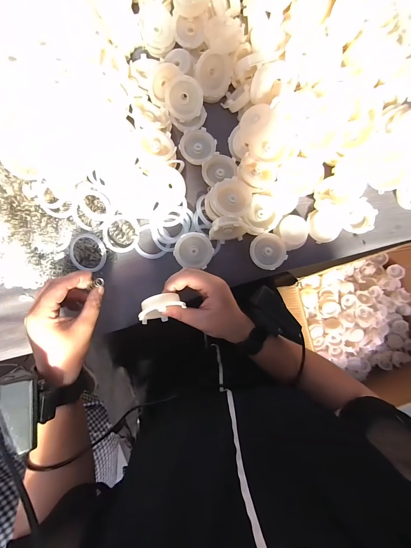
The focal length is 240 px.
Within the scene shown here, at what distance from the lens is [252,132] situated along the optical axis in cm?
33.6

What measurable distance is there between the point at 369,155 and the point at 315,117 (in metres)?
0.098

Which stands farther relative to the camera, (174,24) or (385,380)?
(385,380)

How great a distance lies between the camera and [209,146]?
0.378 metres

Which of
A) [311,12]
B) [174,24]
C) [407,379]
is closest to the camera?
[311,12]

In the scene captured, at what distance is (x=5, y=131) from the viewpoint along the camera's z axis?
346 millimetres

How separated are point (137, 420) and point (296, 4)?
69.3 centimetres

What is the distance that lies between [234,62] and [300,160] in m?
0.174

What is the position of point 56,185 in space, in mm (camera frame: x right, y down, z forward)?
(-208, -123, 341)

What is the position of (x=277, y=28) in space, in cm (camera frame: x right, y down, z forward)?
(10.7, -36.8, 36.6)

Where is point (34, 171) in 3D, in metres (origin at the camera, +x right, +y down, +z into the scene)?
(-0.240, -0.144, 0.343)

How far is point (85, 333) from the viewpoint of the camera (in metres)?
0.273

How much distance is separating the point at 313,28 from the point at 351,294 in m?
0.719

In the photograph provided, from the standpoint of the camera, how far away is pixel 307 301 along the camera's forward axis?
80.5 cm

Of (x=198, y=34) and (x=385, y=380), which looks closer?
(x=198, y=34)

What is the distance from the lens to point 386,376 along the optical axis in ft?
3.360

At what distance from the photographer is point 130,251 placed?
1.196 ft

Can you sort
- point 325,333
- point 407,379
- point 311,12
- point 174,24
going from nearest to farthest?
point 311,12
point 174,24
point 325,333
point 407,379

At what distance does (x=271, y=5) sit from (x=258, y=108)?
0.169 metres

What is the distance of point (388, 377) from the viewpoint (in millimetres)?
1019

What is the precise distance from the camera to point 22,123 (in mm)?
344

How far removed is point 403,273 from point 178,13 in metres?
1.006

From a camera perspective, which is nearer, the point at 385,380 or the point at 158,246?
the point at 158,246
